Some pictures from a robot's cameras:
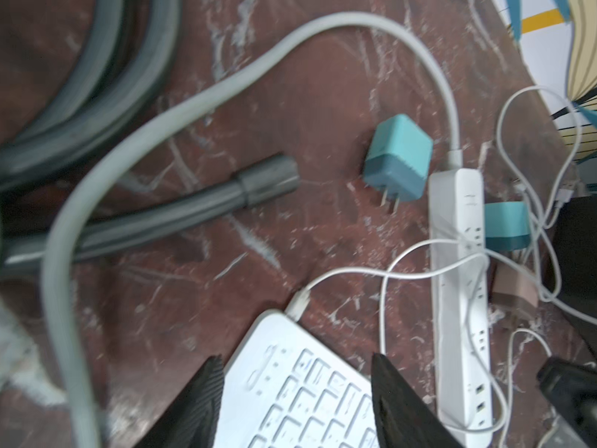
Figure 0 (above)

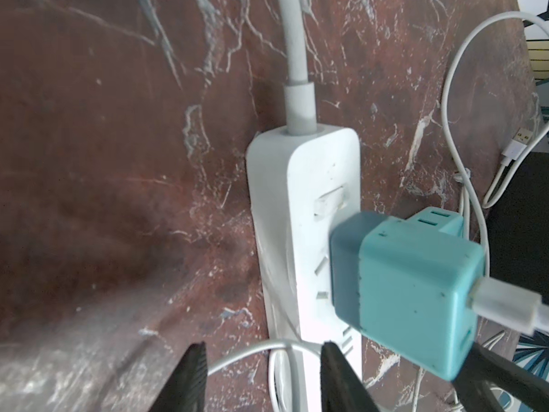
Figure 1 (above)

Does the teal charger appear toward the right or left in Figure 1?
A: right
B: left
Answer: A
